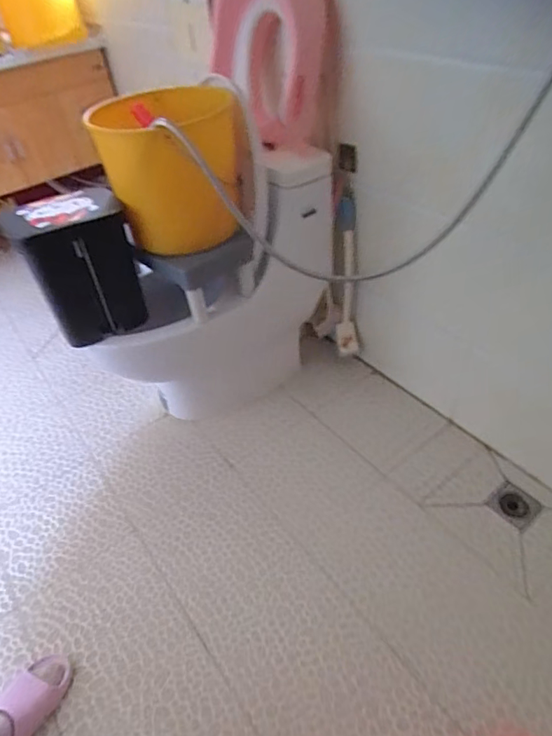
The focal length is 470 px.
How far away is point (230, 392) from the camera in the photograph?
1484mm

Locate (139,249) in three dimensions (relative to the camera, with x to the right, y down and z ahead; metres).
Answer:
(-0.330, -0.284, 1.130)

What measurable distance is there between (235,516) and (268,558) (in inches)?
5.75

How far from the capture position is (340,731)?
89.1 cm

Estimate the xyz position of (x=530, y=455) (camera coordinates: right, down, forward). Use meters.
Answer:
(0.689, 0.238, 1.270)

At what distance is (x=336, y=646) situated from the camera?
998 mm

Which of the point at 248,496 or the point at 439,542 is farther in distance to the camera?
the point at 248,496

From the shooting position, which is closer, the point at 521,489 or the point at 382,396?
the point at 521,489

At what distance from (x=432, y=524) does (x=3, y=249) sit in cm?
236.7

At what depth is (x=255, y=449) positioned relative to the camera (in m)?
1.403

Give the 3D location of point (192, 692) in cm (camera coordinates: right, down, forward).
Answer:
(-17.1, 66.3, 95.9)

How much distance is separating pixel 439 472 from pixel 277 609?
567mm

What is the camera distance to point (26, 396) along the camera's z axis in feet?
5.452

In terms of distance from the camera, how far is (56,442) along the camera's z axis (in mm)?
1478

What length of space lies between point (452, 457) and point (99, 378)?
1197mm

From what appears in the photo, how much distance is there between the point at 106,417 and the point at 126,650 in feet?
2.368

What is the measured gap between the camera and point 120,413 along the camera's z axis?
1.540 metres

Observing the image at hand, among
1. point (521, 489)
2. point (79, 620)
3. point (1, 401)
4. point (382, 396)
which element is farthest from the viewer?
point (1, 401)

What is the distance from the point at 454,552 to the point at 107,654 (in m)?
0.822

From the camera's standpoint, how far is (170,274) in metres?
1.115

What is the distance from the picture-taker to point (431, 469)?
1308 mm

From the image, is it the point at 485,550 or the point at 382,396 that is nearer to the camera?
the point at 485,550

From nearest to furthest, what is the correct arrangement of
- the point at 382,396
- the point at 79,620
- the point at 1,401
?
the point at 79,620, the point at 382,396, the point at 1,401
